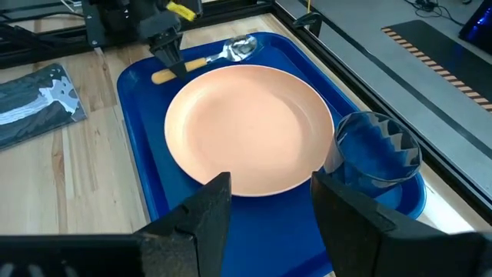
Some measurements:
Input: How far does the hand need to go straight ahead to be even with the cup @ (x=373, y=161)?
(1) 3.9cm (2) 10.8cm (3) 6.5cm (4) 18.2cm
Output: 4
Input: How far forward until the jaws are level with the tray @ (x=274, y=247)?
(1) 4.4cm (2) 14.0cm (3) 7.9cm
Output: 2
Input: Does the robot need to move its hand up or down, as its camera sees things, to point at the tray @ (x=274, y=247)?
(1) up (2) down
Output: 2
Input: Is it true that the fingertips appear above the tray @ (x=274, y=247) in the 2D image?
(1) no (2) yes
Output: 2
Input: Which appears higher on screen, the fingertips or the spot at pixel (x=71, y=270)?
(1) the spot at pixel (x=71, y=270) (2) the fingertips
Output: 2
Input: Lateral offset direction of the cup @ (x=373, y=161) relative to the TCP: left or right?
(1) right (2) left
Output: 1
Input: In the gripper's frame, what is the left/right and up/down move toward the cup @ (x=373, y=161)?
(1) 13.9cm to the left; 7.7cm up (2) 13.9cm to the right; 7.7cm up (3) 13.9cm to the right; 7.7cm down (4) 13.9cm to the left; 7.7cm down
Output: 3
